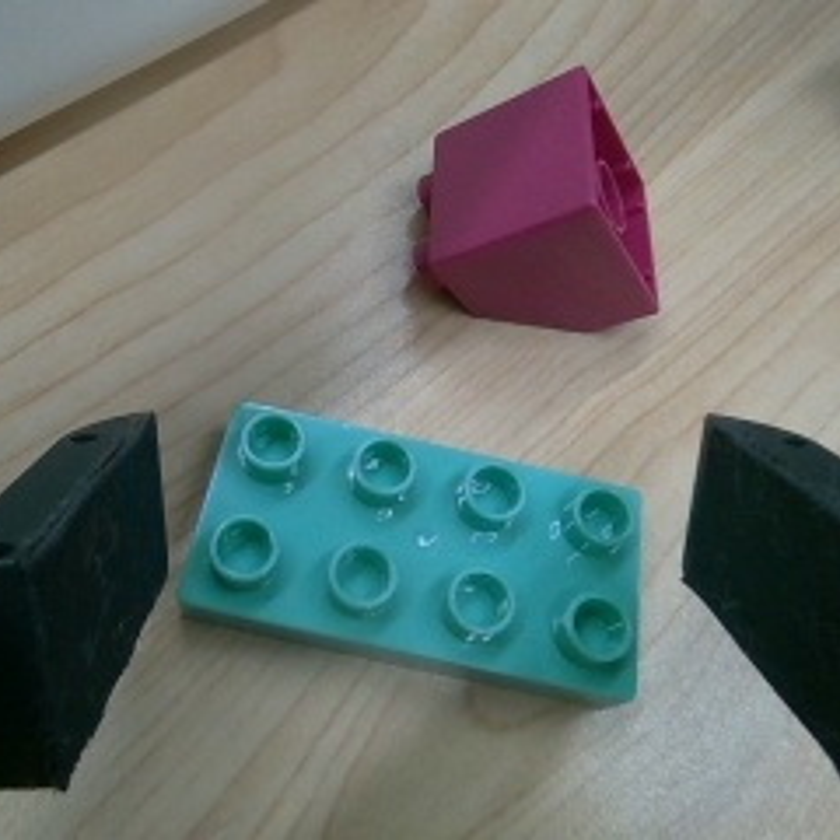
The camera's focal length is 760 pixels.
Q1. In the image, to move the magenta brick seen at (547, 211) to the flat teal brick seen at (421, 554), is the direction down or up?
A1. down

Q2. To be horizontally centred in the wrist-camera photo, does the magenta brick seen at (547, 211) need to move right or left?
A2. left

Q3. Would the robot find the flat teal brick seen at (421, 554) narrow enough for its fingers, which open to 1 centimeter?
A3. no

